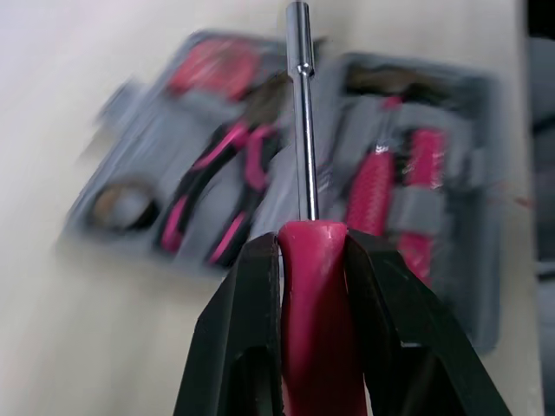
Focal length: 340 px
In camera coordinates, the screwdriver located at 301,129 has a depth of 110 mm.
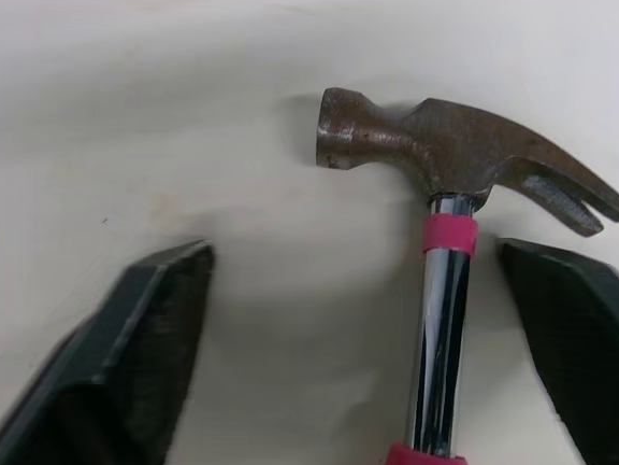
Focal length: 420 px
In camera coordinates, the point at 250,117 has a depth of 111 mm.
